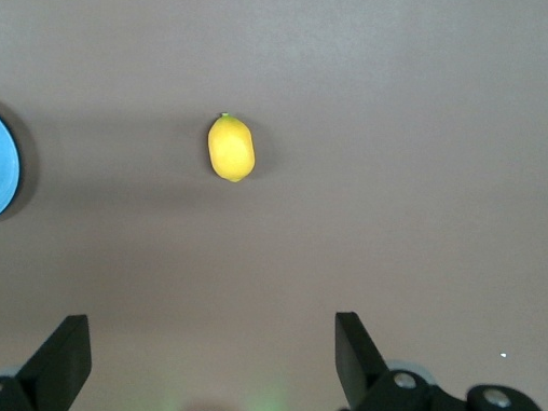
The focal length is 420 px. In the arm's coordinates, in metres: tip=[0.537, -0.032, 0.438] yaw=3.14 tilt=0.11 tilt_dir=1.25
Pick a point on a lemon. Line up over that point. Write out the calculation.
Lemon: at (230, 140)
Where the gripper would land: (239, 146)
Offset right in the image: about -0.012 m
Offset up in the image: about 0.007 m
Image right, in the arm's axes = (cos(yaw), sin(yaw)) = (cos(3.14), sin(3.14)) = (-1.000, 0.002)
Image up, in the arm's axes = (-sin(yaw), cos(yaw)) = (-0.002, -1.000)
Move = offset right * image right + offset up * image up = -0.012 * (-1.000, 0.002) + 0.007 * (-0.002, -1.000) = (0.012, -0.007) m
Goal = tip + move = (0.537, -0.032) + (0.012, -0.007) = (0.549, -0.039) m
Distance to move = sqrt(0.012^2 + (-0.007)^2) = 0.014 m
Lined up already (within 0.02 m)? 0.014 < 0.02, so yes
